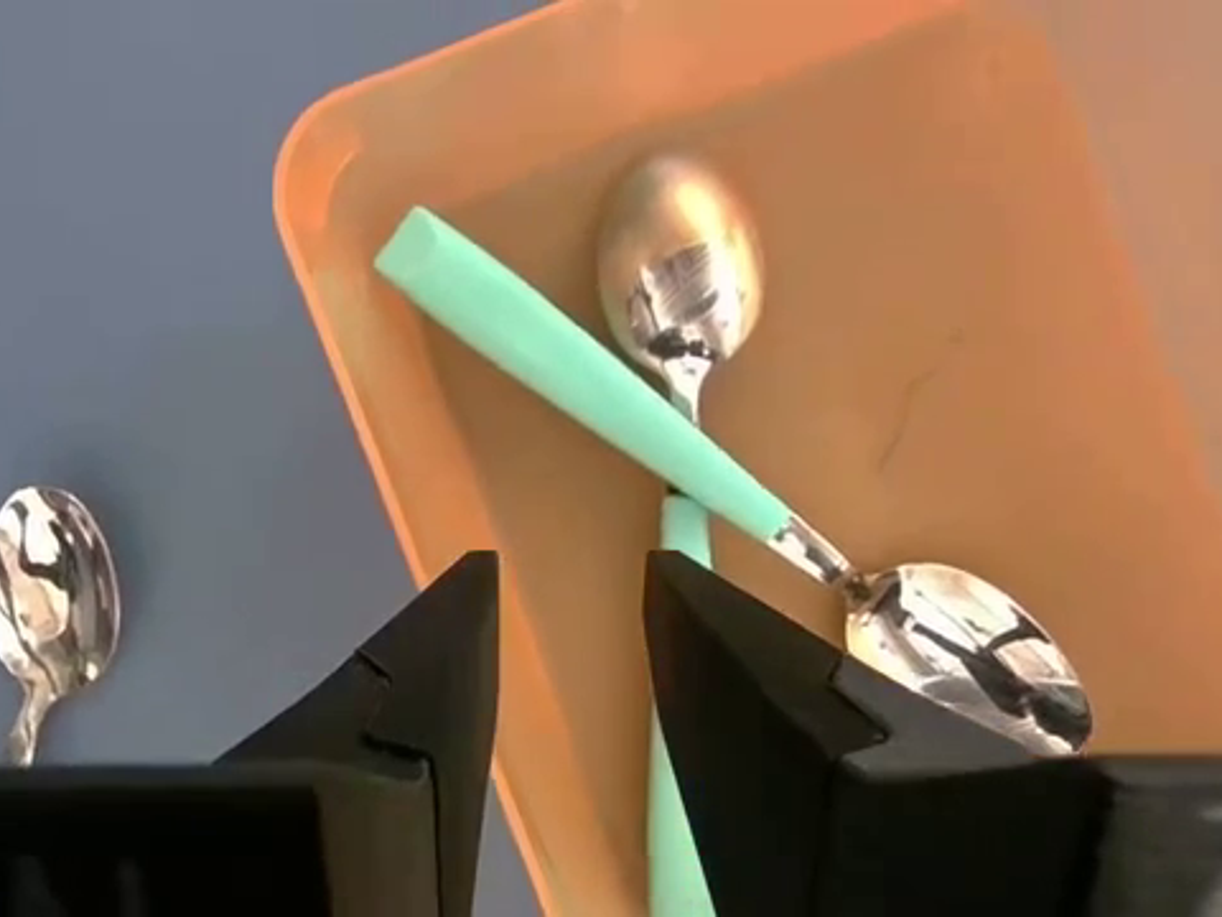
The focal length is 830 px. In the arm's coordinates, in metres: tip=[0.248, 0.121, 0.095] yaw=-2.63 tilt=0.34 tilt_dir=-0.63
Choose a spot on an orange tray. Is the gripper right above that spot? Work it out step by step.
Orange tray: at (1129, 332)
Spot straight below the gripper: (615, 514)
Offset right in the picture: about 0.122 m
Offset up in the picture: about 0.046 m
Picture right, in the arm's axes = (cos(yaw), sin(yaw)) = (cos(-2.63), sin(-2.63)) = (-0.872, -0.490)
Picture up, in the arm's axes = (-sin(yaw), cos(yaw)) = (0.490, -0.872)
Move = offset right * picture right + offset up * picture up = 0.122 * (-0.872, -0.490) + 0.046 * (0.490, -0.872) = (-0.084, -0.100) m
Target = tip + move = (0.248, 0.121) + (-0.084, -0.100) = (0.164, 0.021) m
Length of the move = sqrt((-0.084)^2 + (-0.100)^2) = 0.131 m
Lined up (within 0.02 m)? 0.131 >= 0.02, so no
